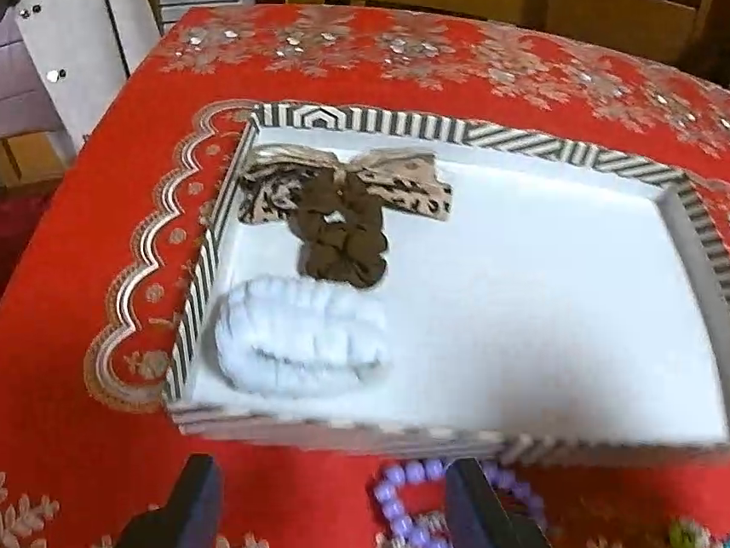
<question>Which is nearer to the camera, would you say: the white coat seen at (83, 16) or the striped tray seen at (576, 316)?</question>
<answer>striped tray</answer>
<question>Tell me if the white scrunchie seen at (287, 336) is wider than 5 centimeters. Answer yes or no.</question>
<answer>yes</answer>
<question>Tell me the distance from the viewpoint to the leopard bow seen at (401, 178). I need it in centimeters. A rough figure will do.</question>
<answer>30</answer>
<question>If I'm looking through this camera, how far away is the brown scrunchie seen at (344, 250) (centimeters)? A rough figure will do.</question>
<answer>28</answer>
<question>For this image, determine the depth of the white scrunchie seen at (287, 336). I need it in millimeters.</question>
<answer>230</answer>
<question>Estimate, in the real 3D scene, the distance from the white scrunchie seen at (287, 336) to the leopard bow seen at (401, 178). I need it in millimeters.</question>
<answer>136</answer>
